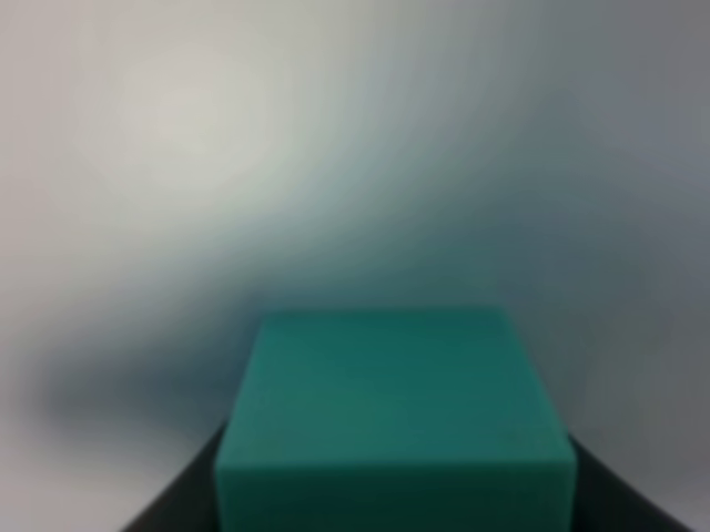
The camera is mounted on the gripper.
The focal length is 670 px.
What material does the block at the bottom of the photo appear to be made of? It appears to be made of a smooth, matte material, possibly plastic.
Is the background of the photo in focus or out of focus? Out of focus
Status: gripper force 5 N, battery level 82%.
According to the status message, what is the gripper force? 5 N
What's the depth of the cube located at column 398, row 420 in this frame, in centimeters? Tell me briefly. The camera is 8.7 centimetres from the cube located at column 398, row 420.
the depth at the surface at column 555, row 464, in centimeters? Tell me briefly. It's roughly 8.1 centimetres from the lens.
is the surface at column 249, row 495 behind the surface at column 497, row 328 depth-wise No
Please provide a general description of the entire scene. A teal block with smooth faces occupies the lower centre of the view, with dark shapes, probably gripper jaws, on either side of it. Behind it is an indistinct expanse of pale grey, bluish and dark tones in which no objects can be identified.
